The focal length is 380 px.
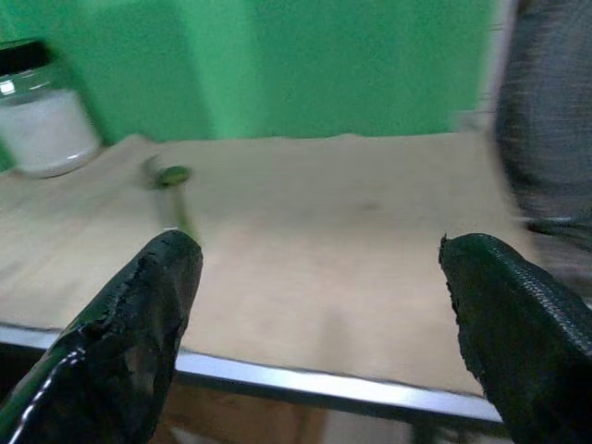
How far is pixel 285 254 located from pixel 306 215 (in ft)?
0.191

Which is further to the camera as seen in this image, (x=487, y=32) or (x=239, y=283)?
(x=487, y=32)

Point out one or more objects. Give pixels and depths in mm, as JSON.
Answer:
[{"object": "spoon", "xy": [175, 194], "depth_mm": 411}]

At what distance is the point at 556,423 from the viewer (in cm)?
6.0

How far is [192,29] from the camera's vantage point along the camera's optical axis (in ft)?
1.454

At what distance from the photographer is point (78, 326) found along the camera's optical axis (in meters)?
0.060

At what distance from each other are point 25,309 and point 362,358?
0.263 metres

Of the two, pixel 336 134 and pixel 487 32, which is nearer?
pixel 487 32

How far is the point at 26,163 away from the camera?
0.492 meters

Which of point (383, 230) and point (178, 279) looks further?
point (383, 230)

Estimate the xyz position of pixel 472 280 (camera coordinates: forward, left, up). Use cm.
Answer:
(8.4, -4.0, -1.4)

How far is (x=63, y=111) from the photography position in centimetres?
48.7

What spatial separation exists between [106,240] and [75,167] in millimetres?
214

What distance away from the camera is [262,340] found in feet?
0.795

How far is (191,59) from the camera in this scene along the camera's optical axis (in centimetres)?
46.5

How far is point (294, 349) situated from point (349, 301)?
52 mm

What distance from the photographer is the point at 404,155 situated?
1.375ft

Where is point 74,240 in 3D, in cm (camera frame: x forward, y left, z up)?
(36.8, 22.1, -2.2)
